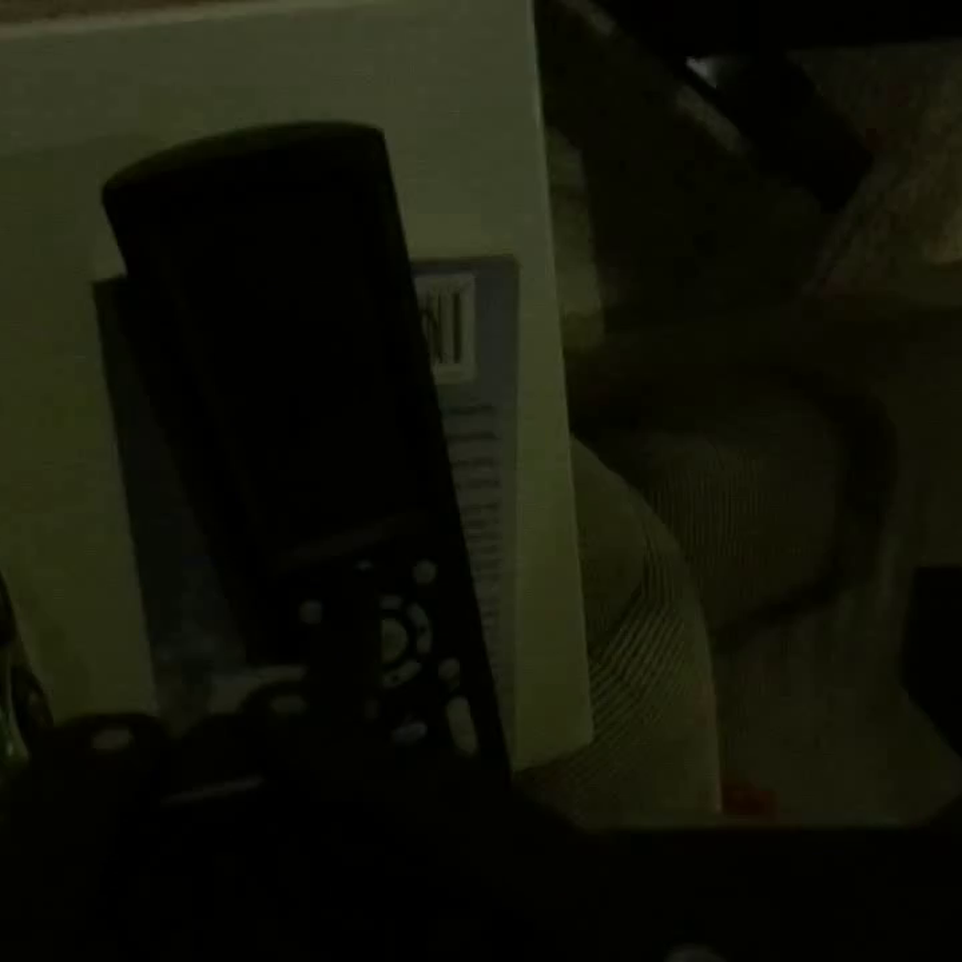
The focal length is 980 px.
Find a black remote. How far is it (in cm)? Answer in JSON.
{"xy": [273, 332], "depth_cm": 21.6}
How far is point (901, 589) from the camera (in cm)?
88.4
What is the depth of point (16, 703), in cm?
26.6
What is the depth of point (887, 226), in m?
1.193
